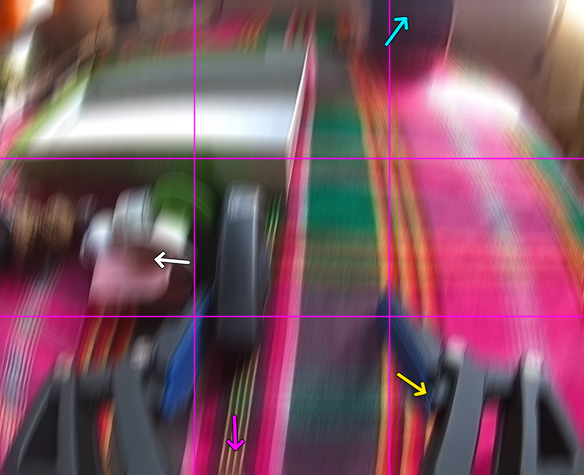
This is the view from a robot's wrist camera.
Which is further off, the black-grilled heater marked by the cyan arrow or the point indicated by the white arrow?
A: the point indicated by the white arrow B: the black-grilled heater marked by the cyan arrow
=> B
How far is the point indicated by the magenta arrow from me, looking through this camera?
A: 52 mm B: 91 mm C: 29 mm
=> B
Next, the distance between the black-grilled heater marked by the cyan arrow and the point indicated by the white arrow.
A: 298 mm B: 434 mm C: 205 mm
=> A
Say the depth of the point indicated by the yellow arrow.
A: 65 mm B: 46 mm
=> A
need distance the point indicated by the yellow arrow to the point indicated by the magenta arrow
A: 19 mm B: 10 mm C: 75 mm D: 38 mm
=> C
